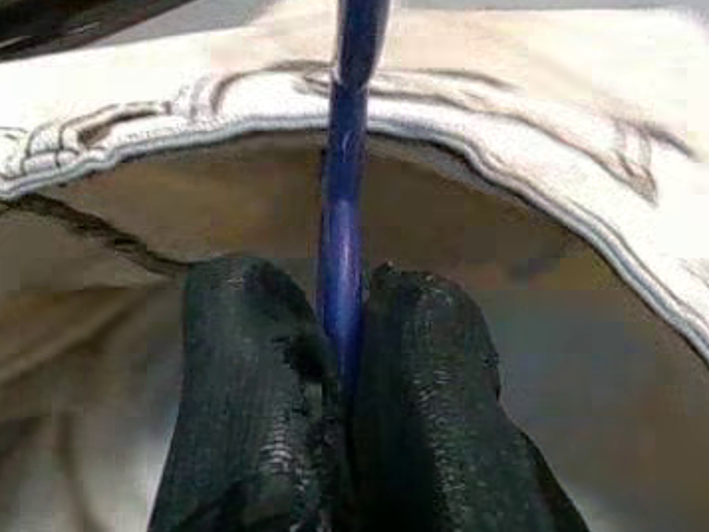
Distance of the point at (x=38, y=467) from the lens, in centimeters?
20.8
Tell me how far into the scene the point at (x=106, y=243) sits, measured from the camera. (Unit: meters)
0.150
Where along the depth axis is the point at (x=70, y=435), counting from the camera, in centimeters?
21.1
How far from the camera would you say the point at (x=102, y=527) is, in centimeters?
21.1
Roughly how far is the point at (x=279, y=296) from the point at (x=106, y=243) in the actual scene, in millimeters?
77
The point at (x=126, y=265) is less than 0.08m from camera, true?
Nope.
